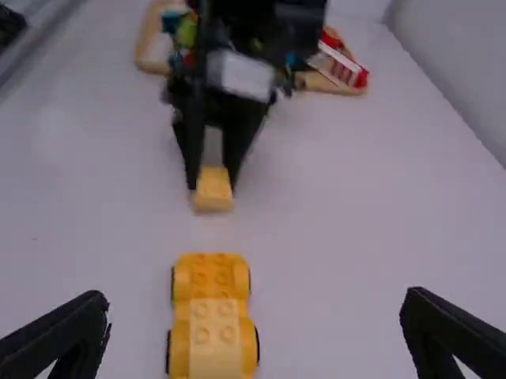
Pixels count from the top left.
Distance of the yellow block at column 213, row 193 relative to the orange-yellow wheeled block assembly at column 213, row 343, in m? Roughly 0.132 m in a straight line.
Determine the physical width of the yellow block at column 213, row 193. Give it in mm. I'd say 32 mm.
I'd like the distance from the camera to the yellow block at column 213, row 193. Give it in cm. Somewhere near 28.5 cm.
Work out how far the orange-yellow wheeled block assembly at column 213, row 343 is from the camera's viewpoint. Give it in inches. The orange-yellow wheeled block assembly at column 213, row 343 sits about 7.5 in away.
